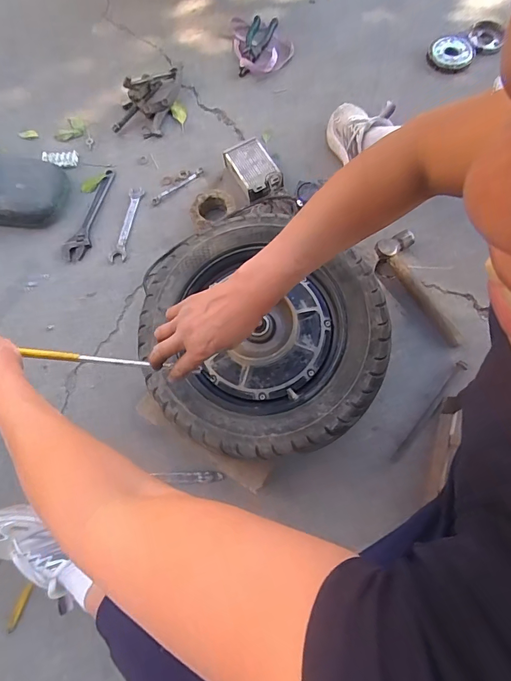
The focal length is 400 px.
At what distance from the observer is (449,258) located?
0.801m

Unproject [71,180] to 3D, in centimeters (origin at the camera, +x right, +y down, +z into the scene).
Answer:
(-43.5, -37.8, 93.5)

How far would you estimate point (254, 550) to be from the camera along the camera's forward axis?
0.206 meters

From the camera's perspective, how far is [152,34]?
3.517ft

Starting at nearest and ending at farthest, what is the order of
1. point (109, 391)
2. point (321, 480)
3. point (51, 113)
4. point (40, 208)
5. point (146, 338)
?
point (146, 338) → point (321, 480) → point (109, 391) → point (40, 208) → point (51, 113)

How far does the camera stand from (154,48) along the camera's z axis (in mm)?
1065

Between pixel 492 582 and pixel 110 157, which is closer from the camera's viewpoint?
pixel 492 582

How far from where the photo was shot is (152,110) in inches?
38.03

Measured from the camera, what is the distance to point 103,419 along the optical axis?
0.757m

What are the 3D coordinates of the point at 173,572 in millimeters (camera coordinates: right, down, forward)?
(-42, 119, 203)

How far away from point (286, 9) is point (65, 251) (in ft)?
2.920

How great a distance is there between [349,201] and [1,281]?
804mm

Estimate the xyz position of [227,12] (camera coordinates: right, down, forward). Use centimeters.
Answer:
(-7.6, -89.4, 107.7)

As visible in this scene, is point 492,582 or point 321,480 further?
point 321,480

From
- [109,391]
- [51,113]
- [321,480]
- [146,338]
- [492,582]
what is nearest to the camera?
[492,582]

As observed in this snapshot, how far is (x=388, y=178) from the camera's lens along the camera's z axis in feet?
1.258

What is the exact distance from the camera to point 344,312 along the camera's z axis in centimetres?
60.7

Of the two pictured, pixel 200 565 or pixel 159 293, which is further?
pixel 159 293

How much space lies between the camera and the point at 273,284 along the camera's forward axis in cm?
41.9

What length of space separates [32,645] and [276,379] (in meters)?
0.612

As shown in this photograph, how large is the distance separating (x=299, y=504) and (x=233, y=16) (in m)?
1.235

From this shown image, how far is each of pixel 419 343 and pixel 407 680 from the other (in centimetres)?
68.8

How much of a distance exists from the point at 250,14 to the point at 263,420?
1.123 meters
